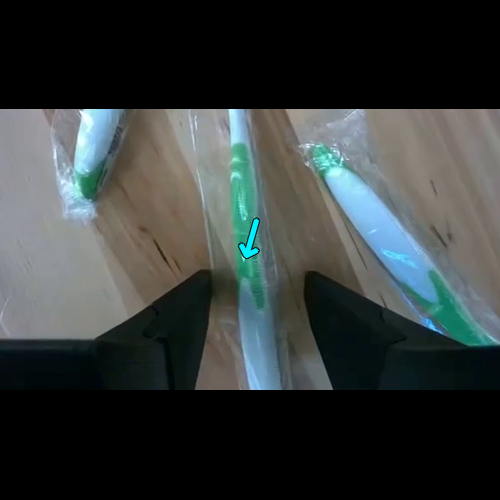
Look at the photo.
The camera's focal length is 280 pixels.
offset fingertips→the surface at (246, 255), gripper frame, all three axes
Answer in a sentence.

I can touch the surface at (246, 255) with my fingertips by moving 0.6 centimeters to the left, 1.5 centimeters up and 0.2 centimeters back.

